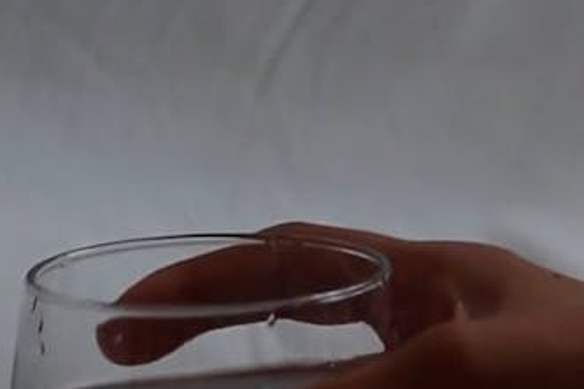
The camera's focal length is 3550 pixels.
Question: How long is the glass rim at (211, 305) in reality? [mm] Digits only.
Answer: 71

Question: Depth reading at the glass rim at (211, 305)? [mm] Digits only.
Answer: 683

